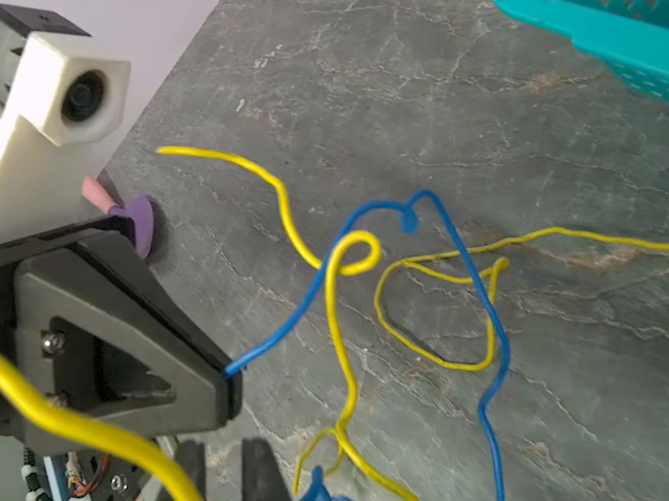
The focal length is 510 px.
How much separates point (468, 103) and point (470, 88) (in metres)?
0.012

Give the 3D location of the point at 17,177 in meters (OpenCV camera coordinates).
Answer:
(-0.109, -0.023, 0.156)

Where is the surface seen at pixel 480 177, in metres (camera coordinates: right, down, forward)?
(0.087, -0.045, 0.345)

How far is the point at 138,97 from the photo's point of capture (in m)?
0.619

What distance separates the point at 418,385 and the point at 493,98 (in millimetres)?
180

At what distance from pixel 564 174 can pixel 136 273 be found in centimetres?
24.9

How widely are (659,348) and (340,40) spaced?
312 mm

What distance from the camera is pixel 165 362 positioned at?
158 millimetres

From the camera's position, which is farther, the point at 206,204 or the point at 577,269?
the point at 206,204

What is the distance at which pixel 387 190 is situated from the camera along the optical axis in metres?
0.376

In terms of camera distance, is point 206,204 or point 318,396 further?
point 206,204

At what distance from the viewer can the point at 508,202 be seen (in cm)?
33.2

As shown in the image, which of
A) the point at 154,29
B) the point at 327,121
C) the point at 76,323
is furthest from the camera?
the point at 154,29

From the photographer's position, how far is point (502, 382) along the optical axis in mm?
302

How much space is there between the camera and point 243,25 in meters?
0.543

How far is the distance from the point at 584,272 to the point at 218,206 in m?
0.286

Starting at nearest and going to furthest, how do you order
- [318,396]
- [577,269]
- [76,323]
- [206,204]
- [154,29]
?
1. [76,323]
2. [577,269]
3. [318,396]
4. [206,204]
5. [154,29]

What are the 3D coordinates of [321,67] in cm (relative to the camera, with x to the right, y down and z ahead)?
(-1.3, -15.7, 45.5)

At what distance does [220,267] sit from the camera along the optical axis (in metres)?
0.433

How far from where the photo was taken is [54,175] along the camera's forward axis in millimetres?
169

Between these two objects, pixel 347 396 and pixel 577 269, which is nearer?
pixel 577 269

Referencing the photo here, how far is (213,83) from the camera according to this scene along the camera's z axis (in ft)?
1.755

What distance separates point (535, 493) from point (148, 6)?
584mm
